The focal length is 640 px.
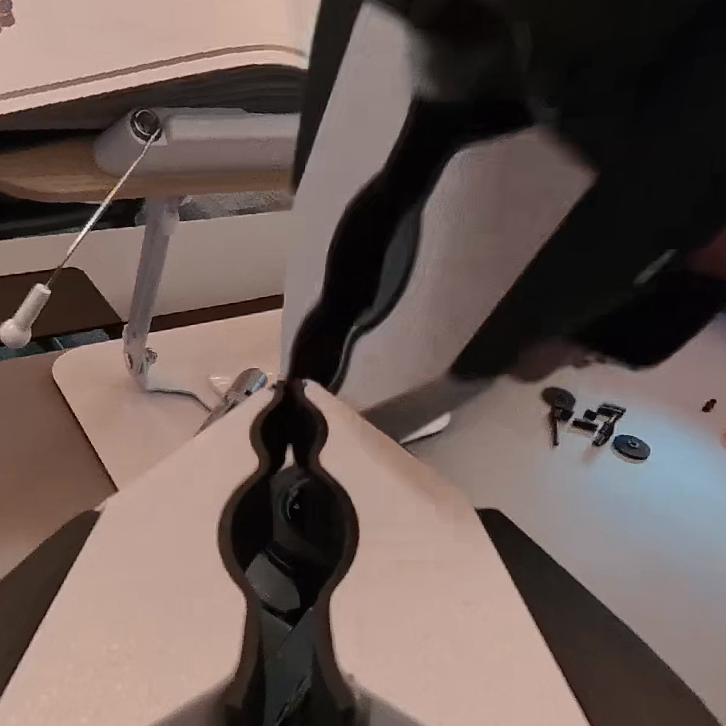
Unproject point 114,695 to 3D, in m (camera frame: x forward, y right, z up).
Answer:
(0.062, -0.027, -0.036)

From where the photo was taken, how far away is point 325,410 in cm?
12.0

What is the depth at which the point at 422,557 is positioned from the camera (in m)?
0.085

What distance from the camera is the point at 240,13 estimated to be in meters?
0.250

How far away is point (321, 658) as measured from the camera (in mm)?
69

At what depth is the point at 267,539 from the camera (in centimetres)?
10.6

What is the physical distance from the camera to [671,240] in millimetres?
96

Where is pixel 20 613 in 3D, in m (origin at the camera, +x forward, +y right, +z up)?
(0.070, -0.042, -0.031)

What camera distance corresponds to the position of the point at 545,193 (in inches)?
4.22

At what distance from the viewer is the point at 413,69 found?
12.6 cm

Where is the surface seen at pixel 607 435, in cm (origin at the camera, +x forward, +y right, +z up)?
(44.8, 15.9, -5.4)

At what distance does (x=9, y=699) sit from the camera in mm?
60
